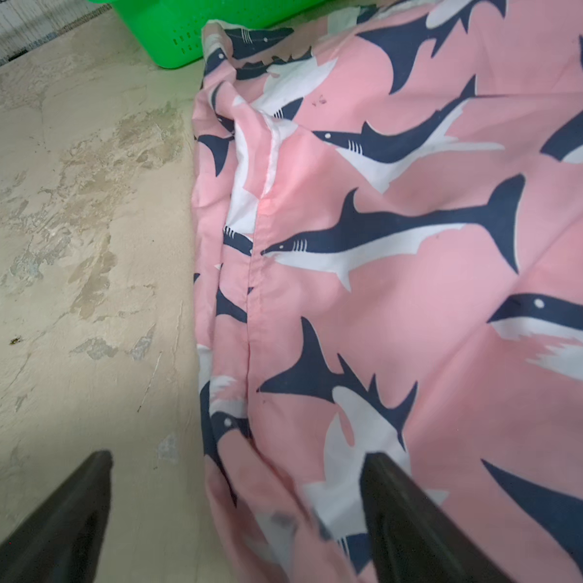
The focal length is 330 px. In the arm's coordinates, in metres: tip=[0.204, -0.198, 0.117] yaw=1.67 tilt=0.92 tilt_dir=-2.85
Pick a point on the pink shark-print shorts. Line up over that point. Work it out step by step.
Pink shark-print shorts: at (448, 304)
Spot straight below the gripper: (290, 455)
Offset right in the image ~ 0.087 m
Offset up in the image ~ 0.063 m
Image right, in the arm's axes = (cos(yaw), sin(yaw)) = (cos(1.67), sin(1.67)) = (-0.099, 0.995)
Image up, in the arm's axes = (-sin(yaw), cos(yaw)) = (-0.995, -0.099)
Move = offset right * image right + offset up * image up = 0.087 * (-0.099, 0.995) + 0.063 * (-0.995, -0.099) = (-0.071, 0.080) m
New position = tip + move = (0.204, -0.198) + (-0.071, 0.080) = (0.133, -0.118) m
Distance to move = sqrt((-0.071)**2 + 0.080**2) = 0.107 m
Already lined up (within 0.02 m)? 0.107 >= 0.02, so no
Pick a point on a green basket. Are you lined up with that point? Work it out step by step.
Green basket: at (166, 23)
Spot straight below the gripper: (290, 455)
Offset right in the image ~ -0.087 m
Offset up in the image ~ 0.340 m
Image right, in the arm's axes = (cos(yaw), sin(yaw)) = (cos(1.67), sin(1.67)) = (-0.099, 0.995)
Image up, in the arm's axes = (-sin(yaw), cos(yaw)) = (-0.995, -0.099)
Move = offset right * image right + offset up * image up = -0.087 * (-0.099, 0.995) + 0.340 * (-0.995, -0.099) = (-0.330, -0.120) m
New position = tip + move = (0.204, -0.198) + (-0.330, -0.120) = (-0.126, -0.318) m
Distance to move = sqrt((-0.330)**2 + (-0.120)**2) = 0.351 m
Lined up (within 0.02 m)? 0.351 >= 0.02, so no
